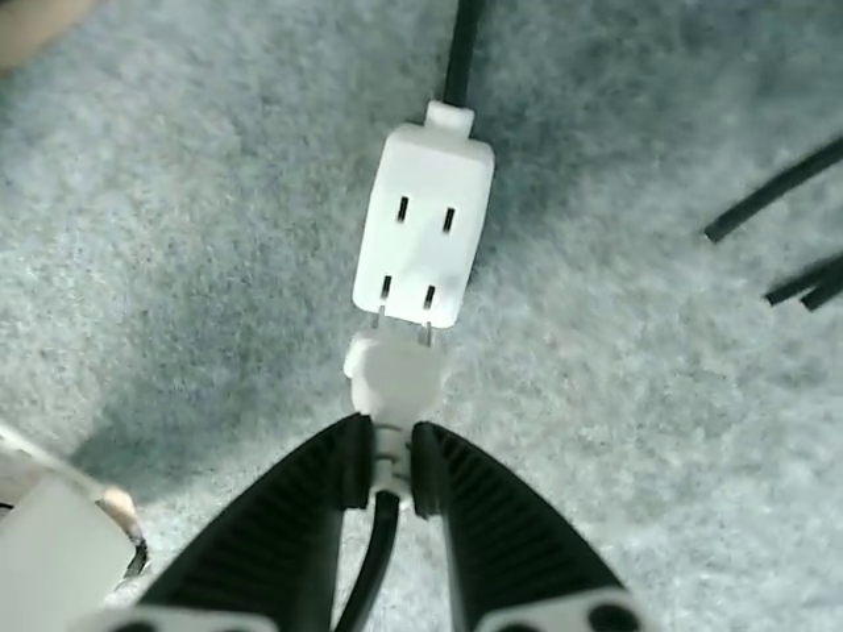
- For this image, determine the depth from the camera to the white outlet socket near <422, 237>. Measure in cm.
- 14.9 cm.
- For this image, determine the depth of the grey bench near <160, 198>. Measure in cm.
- 17.0 cm.
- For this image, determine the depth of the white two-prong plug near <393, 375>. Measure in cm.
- 13.1 cm.
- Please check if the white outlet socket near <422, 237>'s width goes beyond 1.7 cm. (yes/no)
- Yes.
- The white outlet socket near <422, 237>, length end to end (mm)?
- 55 mm.
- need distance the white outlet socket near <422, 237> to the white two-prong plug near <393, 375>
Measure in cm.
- 3.8 cm.
